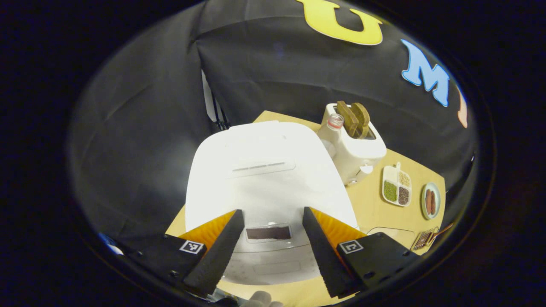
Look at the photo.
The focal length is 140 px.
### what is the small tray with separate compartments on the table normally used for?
it's used to keep different foods or small items apart from each other.

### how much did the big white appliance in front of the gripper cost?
i can't tell its price from the photo.

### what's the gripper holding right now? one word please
nothing

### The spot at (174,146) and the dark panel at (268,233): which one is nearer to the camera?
dark panel at (268,233)

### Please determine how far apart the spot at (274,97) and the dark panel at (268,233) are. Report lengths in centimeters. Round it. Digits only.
61

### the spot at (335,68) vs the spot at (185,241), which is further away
spot at (335,68)

